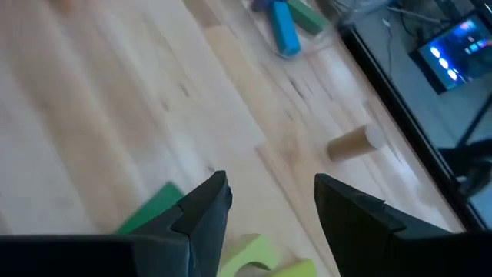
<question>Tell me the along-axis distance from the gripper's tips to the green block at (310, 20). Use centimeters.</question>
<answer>29.1 centimeters.</answer>
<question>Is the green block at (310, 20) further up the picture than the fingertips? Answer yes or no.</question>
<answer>Yes.</answer>
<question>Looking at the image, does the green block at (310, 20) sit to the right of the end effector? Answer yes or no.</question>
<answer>Yes.</answer>
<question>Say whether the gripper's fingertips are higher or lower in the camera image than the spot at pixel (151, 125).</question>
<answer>Lower.</answer>
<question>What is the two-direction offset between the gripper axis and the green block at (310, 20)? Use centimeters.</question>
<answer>7.1 centimeters right; 8.9 centimeters up.</answer>
